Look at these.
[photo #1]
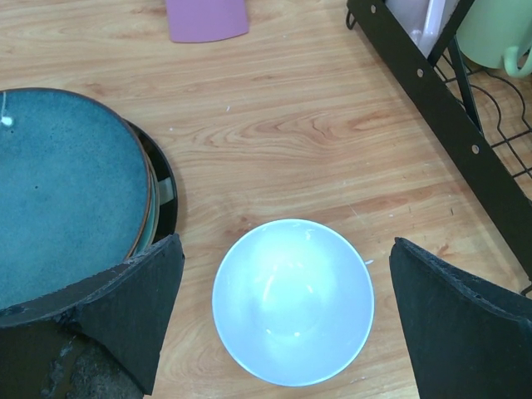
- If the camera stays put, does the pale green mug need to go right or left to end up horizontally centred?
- left
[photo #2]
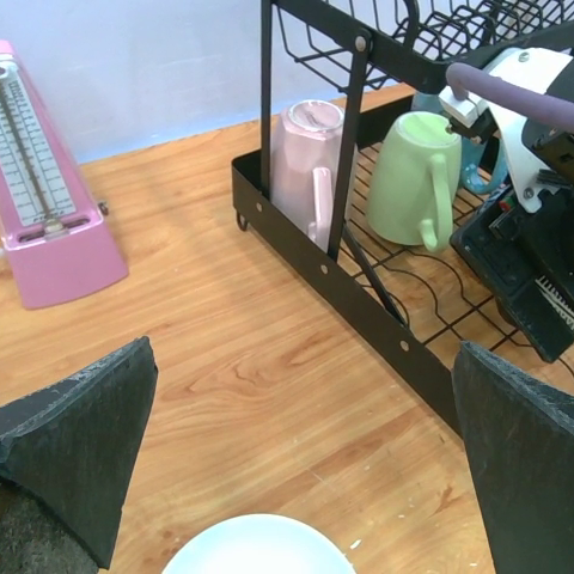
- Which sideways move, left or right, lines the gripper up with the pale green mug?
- right
